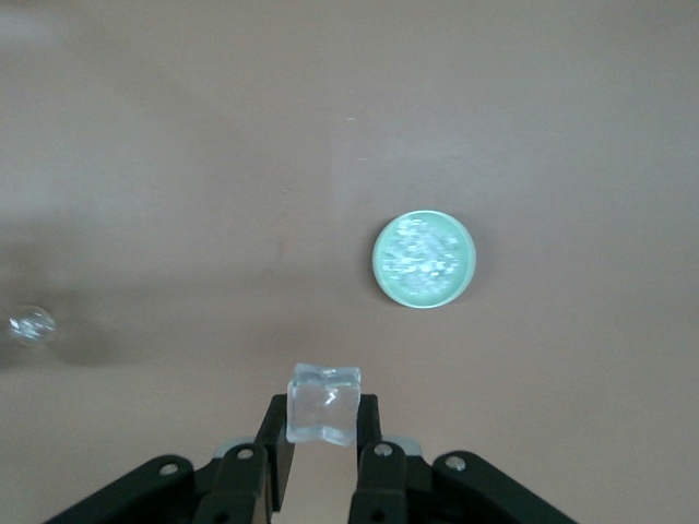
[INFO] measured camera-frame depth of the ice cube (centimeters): 14
